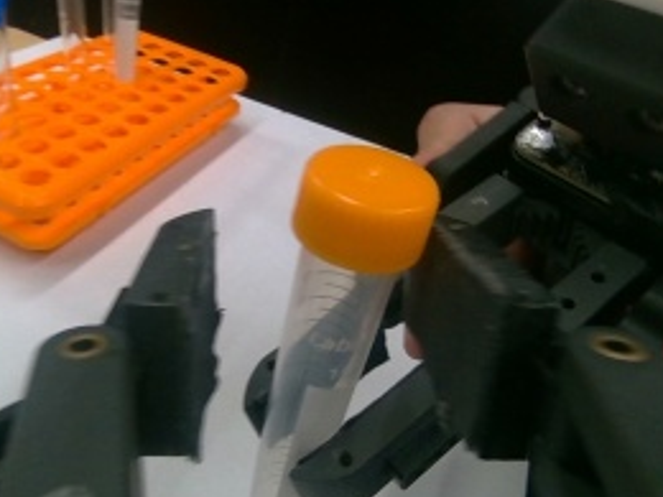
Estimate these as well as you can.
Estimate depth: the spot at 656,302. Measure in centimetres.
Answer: 12.6 centimetres
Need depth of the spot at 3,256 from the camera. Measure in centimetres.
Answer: 29.0 centimetres
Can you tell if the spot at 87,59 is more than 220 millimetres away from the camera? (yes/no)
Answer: yes
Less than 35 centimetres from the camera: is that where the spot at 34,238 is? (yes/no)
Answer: yes
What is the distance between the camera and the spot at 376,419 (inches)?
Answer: 4.6 inches
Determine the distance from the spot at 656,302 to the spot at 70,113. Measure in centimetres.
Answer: 32.6 centimetres
